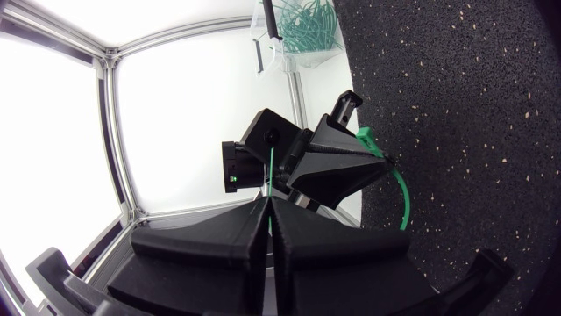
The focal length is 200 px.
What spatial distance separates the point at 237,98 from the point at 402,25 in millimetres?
612

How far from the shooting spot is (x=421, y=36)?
182mm

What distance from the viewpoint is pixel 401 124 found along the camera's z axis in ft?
0.886

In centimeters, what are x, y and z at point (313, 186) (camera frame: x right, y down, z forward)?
(3.3, 3.1, 15.6)

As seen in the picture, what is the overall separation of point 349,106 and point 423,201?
20.8 cm

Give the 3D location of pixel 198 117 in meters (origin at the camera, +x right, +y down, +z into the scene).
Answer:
(-0.276, -0.115, 0.707)

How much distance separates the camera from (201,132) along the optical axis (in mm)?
718

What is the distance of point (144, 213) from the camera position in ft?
2.242

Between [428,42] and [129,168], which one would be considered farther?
[129,168]

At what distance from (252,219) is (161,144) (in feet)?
2.471

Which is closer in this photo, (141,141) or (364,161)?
(364,161)

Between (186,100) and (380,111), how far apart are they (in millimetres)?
648

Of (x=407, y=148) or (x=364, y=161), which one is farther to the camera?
(x=407, y=148)

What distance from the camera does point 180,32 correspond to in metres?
0.608

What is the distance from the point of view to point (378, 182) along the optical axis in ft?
1.176

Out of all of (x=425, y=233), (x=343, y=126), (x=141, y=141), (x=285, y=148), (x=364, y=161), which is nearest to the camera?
(x=364, y=161)

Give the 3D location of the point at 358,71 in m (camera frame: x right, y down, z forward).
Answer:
(0.173, -0.153, 0.351)

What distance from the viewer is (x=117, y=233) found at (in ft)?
1.771

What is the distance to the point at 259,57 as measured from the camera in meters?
0.583

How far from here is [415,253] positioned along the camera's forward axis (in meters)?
0.250

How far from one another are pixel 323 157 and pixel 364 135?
0.051 m

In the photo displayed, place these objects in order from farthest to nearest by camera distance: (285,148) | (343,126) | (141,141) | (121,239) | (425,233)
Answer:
(141,141), (121,239), (425,233), (285,148), (343,126)

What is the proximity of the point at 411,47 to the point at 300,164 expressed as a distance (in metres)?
0.241
